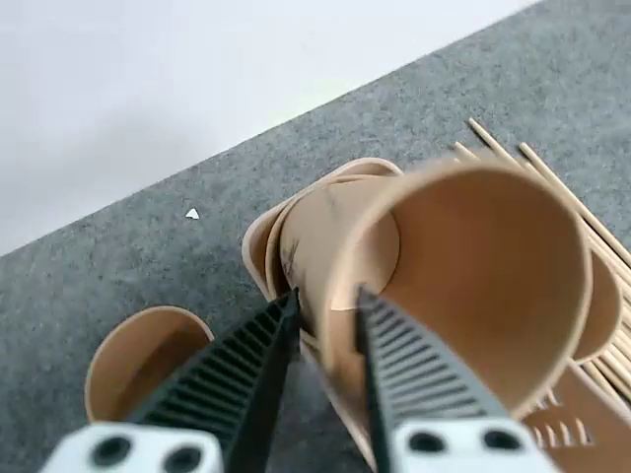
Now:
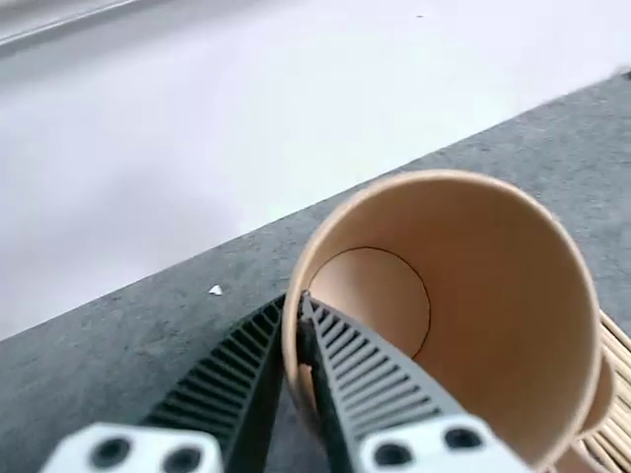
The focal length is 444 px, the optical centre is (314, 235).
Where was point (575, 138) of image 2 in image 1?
[586, 35]
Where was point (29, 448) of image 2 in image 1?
[6, 382]
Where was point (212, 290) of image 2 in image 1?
[189, 214]
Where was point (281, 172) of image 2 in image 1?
[257, 80]
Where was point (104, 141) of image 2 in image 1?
[42, 42]
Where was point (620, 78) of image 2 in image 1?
out of view
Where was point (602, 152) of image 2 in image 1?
[615, 51]
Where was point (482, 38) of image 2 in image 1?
out of view
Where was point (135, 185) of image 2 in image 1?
[88, 97]
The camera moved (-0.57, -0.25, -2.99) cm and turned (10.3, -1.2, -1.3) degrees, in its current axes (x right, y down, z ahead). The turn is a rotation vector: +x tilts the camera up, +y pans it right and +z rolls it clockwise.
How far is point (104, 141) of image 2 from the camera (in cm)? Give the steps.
In image 1: (42, 42)
Lens distortion: small
With the camera's turn undone = (42, 42) rotated by (-10.3, 1.2, 1.3) degrees = (73, 127)
Disparity in x = 73 - 104 = -31 px
Pixels from centre = 73 - 314 = -241 px
Depth = (focal length * move right - pixels from centre * move ahead) / disparity = (444 * (-0.57) - (-241) * (-2.99)) / (-31) = (-253.08 - 720.59) / (-31) = -973.67 / (-31) = 31.4 cm
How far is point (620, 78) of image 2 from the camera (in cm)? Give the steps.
In image 1: out of view, so can't triangulate
Depth by eye ~ 51.0 cm
